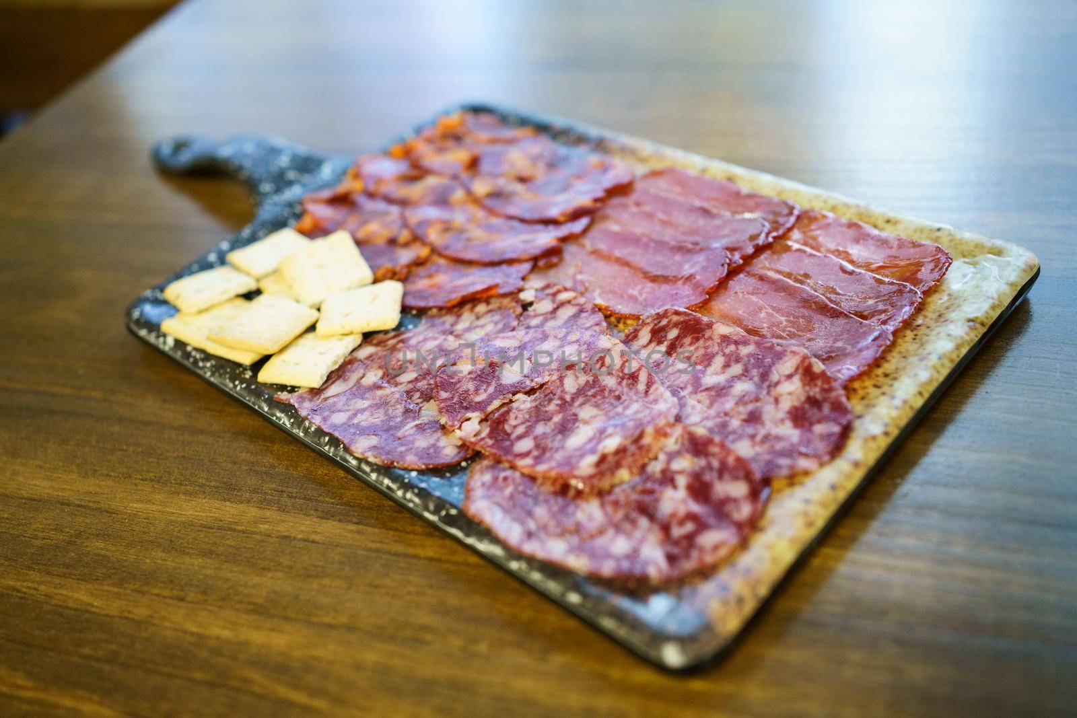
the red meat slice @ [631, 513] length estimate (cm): 7.8
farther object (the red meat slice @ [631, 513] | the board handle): board handle
